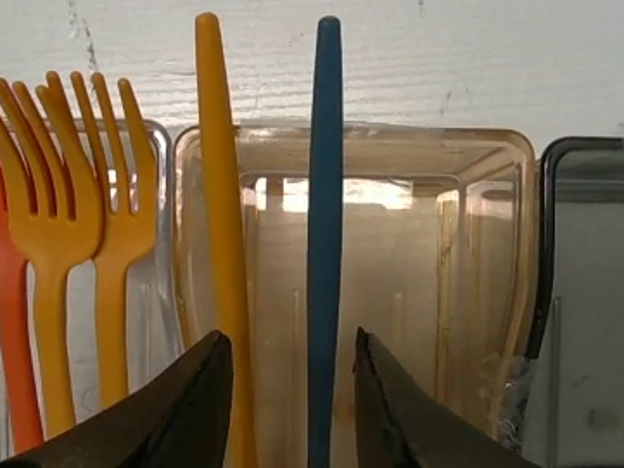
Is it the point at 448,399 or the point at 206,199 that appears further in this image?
the point at 448,399

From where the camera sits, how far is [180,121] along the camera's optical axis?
0.217 metres

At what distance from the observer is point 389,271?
21.4 cm

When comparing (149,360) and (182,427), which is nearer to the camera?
(182,427)

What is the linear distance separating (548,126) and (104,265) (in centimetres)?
14.0

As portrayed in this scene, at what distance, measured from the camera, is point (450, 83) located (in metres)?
0.214

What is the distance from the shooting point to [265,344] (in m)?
0.215

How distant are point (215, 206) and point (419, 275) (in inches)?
3.32

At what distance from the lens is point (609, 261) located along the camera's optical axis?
0.694 ft

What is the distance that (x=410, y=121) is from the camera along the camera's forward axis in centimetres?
21.4

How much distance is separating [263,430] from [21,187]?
0.347ft

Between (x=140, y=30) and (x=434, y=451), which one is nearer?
(x=434, y=451)

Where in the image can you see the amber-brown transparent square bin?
(458, 246)

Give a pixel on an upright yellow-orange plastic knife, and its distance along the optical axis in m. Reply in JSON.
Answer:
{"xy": [220, 196], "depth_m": 0.152}

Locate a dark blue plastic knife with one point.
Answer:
(324, 196)

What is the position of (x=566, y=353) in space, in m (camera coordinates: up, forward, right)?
(-0.038, 0.212, 0.081)

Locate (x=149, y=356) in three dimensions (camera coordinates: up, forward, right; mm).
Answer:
(-40, 217, -52)

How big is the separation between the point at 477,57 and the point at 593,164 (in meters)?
0.056

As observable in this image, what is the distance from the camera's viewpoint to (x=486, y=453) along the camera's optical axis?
0.081 metres

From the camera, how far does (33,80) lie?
0.219 meters
